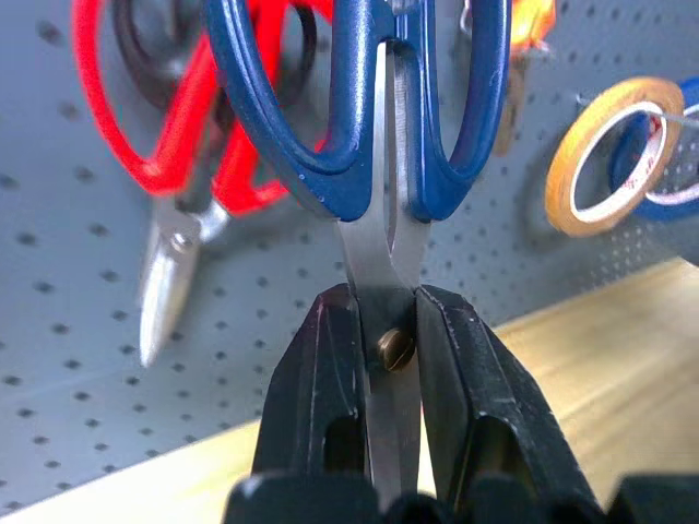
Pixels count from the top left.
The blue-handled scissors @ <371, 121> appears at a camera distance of 9.0 centimeters.
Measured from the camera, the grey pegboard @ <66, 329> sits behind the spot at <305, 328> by 11.9 centimeters.
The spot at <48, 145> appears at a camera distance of 15.6 centimeters.
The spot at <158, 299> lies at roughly 20.0 centimeters from the camera.
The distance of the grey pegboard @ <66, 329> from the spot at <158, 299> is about 4.8 centimeters.
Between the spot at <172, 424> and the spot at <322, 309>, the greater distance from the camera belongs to the spot at <172, 424>.
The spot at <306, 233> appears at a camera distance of 23.6 centimeters.
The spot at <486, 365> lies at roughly 7.1 centimeters from the camera.
